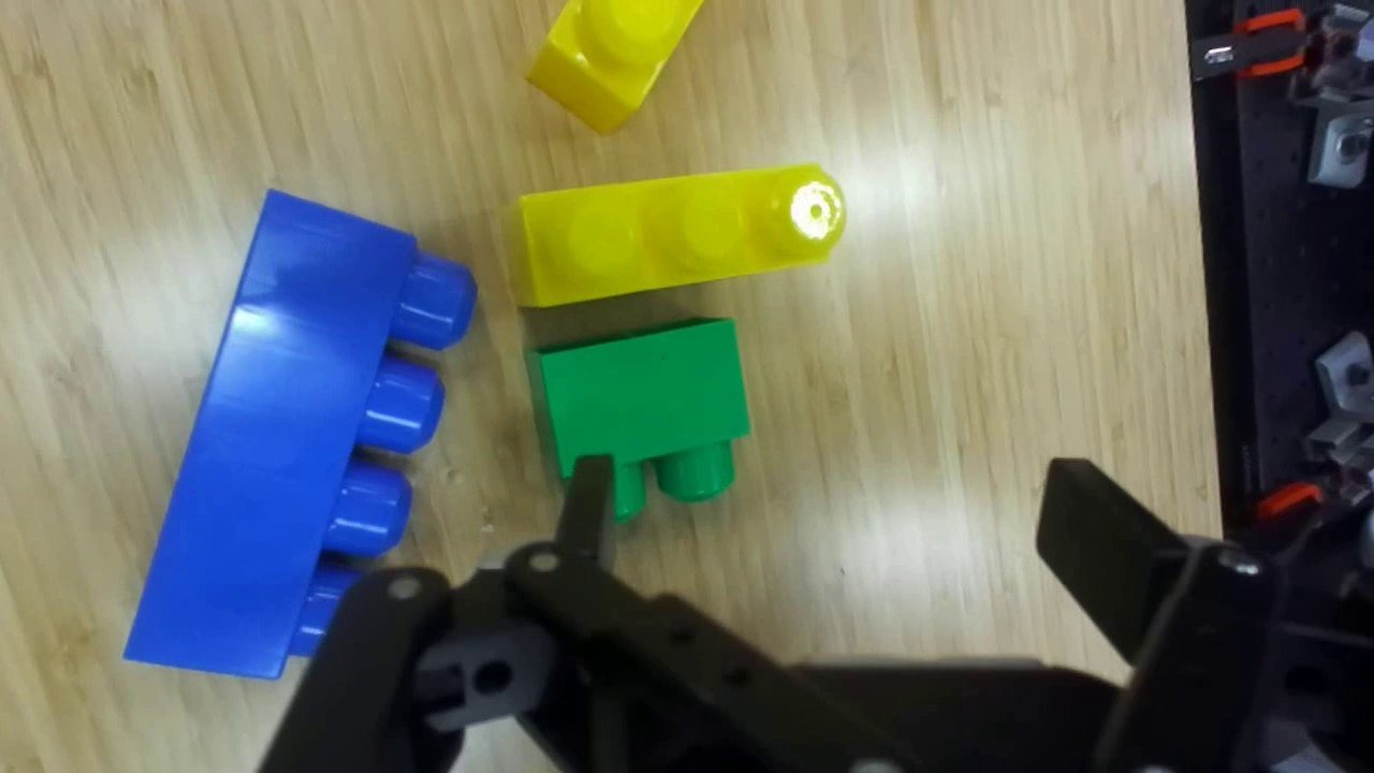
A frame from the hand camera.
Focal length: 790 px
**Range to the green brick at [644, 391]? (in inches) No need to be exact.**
9 inches.

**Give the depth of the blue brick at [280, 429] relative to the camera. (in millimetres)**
208 millimetres.

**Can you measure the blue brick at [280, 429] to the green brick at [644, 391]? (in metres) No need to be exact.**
0.10 metres.

